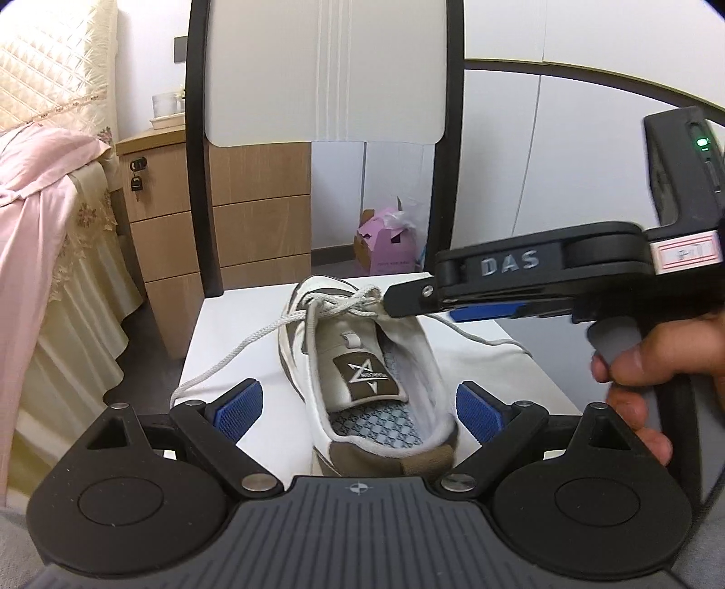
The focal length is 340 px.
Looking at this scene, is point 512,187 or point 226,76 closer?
point 226,76

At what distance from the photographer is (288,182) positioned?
677mm

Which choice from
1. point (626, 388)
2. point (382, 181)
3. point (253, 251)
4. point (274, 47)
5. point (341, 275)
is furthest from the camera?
point (341, 275)

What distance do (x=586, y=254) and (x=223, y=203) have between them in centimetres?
68.0

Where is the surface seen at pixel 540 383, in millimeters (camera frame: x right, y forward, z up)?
(184, 303, -82)

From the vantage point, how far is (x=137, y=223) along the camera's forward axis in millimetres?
576

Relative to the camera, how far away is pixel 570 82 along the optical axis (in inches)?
15.34

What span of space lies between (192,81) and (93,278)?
48.3cm

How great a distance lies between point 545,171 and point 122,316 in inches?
38.82

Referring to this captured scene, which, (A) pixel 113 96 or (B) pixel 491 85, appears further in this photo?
(A) pixel 113 96

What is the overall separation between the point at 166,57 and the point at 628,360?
1.189m

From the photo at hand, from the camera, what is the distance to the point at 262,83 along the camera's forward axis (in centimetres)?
31.6

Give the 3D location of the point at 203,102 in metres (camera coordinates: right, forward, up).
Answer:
(-0.175, 0.305, 0.227)

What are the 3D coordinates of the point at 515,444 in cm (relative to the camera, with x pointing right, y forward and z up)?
(3.8, 7.1, -3.4)

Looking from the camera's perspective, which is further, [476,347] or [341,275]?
[341,275]

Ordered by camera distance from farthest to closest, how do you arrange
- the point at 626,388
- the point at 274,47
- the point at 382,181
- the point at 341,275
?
the point at 341,275, the point at 382,181, the point at 274,47, the point at 626,388

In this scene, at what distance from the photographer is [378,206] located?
1.139 m

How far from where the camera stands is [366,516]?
0.050 m

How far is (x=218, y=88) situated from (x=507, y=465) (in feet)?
1.367

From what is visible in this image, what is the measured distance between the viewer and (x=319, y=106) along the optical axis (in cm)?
34.6

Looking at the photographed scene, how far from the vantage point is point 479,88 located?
585 millimetres

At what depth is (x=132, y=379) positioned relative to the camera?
75.4cm

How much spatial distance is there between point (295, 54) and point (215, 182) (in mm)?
375
